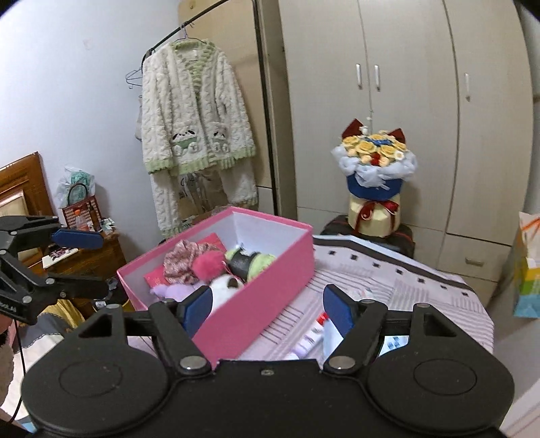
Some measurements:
Prompt: Facing the camera, which way do I nudge the white plush so it gets nearer the flower bouquet, my left or right?
Response: left

Prompt: Moving straight at a fixed speed, which of the flower bouquet or the white plush would take the camera fewer seconds to touch?
Response: the white plush

Prompt: Relative to the flower bouquet, is steering to the left a move away from or toward it?
Response: away from

